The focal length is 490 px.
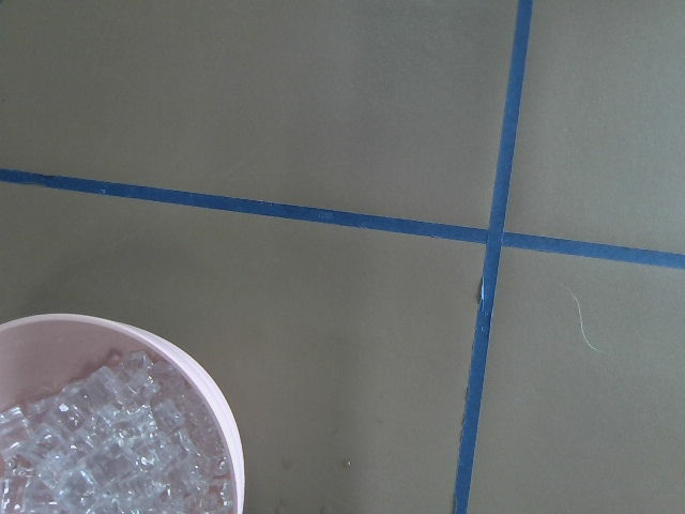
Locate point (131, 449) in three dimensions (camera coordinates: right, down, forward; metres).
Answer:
(-0.133, 0.122, 0.310)

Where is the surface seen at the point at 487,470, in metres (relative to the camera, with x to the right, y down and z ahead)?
(0.100, 0.150, 0.346)

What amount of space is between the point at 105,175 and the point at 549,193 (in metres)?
0.326

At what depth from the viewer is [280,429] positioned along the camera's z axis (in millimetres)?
356

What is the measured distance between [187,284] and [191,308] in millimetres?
18

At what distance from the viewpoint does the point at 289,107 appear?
0.365 metres

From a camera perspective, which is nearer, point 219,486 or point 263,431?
point 219,486

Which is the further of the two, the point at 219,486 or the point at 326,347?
the point at 326,347

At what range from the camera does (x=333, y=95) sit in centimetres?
36.3

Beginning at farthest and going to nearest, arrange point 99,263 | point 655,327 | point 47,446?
point 99,263
point 655,327
point 47,446

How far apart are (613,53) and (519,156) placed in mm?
99

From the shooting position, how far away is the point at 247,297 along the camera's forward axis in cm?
36.2

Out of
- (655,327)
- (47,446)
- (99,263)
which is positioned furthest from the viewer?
(99,263)

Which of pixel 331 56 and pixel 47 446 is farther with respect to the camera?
pixel 331 56

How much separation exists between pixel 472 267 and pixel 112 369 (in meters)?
0.257

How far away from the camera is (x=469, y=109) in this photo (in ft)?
1.167

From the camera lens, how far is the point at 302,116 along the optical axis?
1.194 feet

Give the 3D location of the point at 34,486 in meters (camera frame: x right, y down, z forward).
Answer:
(-0.198, 0.148, 0.315)

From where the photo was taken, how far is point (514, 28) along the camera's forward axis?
356 millimetres

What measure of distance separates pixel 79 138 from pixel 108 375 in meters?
0.180

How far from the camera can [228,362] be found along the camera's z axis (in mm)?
361

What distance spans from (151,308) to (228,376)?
0.250 feet

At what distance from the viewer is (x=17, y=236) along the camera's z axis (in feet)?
1.233
